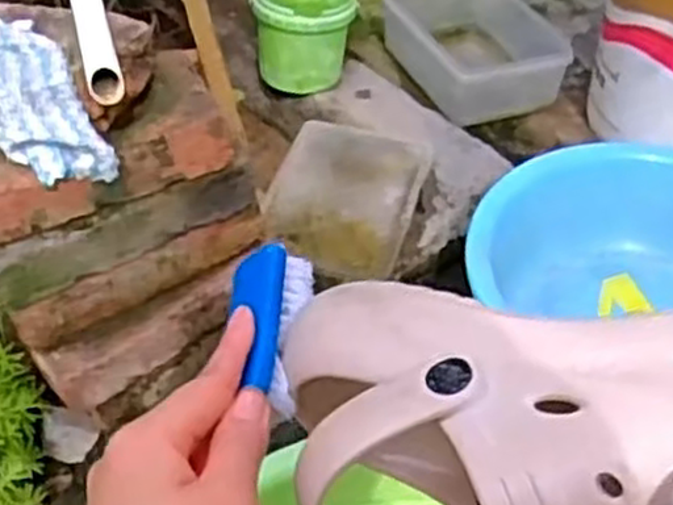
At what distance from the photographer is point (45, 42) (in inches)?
28.70

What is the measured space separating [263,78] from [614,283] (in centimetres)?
53.2

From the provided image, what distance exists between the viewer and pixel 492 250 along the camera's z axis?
981 millimetres

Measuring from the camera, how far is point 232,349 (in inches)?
14.49

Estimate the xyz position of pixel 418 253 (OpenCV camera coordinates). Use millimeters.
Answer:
(92, 1, 1066)

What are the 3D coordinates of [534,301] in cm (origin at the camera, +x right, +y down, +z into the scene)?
(21.4, 5.4, 104.0)

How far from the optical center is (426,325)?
0.345 metres

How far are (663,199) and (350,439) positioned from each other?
83.7cm

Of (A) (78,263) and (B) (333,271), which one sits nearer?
(A) (78,263)

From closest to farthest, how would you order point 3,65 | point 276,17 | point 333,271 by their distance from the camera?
point 3,65, point 333,271, point 276,17

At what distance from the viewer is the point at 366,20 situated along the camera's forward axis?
4.931ft

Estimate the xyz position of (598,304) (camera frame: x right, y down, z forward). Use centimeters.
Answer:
(30.4, 6.0, 111.4)

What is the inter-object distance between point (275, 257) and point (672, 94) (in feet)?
2.933

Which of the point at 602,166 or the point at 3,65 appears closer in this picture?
the point at 3,65

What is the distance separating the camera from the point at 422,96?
53.78 inches

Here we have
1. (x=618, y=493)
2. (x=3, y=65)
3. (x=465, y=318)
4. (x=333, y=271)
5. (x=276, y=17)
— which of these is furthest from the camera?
(x=276, y=17)

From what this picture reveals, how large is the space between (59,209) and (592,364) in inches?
21.03

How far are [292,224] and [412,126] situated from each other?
0.243 m

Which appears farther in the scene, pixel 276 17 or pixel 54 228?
pixel 276 17

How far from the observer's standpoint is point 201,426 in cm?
34.1

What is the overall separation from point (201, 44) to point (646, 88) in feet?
1.800

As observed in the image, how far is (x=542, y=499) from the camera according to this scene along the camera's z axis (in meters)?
0.286

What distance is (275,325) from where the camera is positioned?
0.384 m
